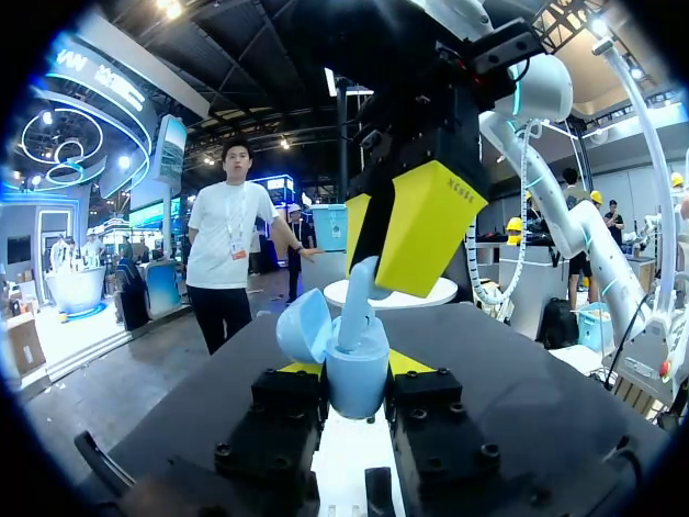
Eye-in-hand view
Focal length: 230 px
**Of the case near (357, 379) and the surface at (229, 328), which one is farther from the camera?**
The surface at (229, 328) sits farther back.

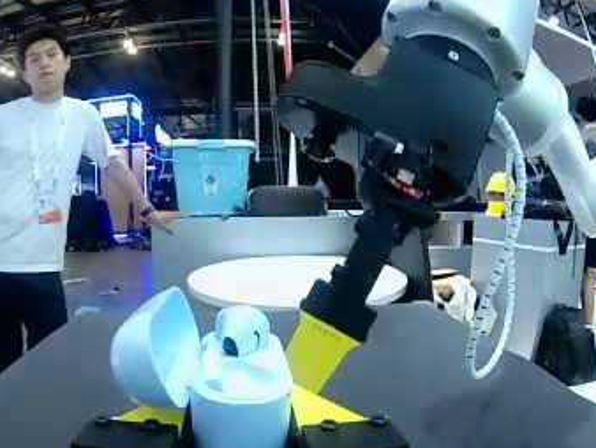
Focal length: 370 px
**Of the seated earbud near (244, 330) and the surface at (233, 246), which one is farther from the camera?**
The surface at (233, 246) sits farther back.

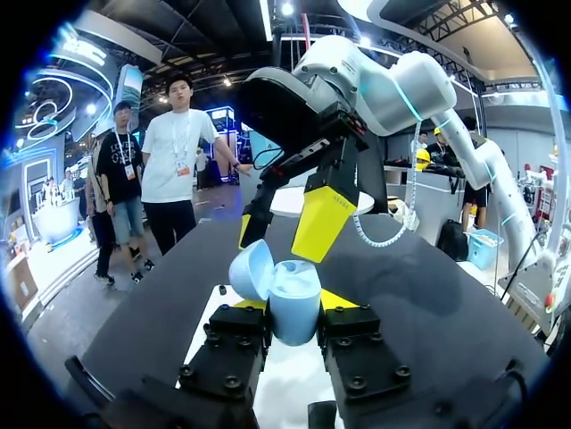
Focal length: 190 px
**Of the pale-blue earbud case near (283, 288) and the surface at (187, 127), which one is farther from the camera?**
The surface at (187, 127) sits farther back.

